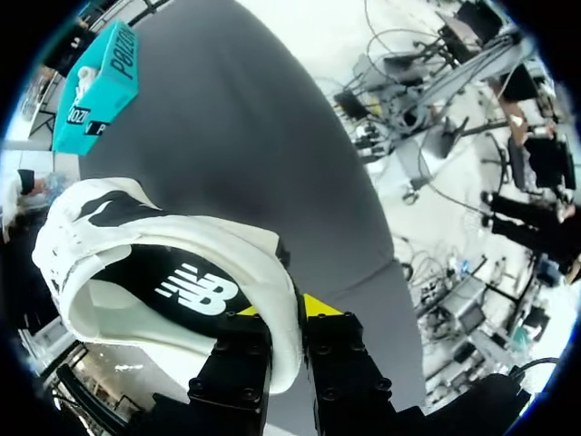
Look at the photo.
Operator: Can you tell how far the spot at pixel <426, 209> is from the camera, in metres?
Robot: Somewhere near 1.119 m.
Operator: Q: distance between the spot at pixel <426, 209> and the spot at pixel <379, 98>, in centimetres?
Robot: ~81.1 cm
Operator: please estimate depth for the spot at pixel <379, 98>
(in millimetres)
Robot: The camera is 861 mm from the spot at pixel <379, 98>.
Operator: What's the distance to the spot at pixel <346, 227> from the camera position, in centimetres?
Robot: Roughly 35.5 cm.
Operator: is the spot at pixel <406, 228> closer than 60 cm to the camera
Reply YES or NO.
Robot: NO.
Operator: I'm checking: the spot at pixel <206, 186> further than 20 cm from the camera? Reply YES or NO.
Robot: YES.
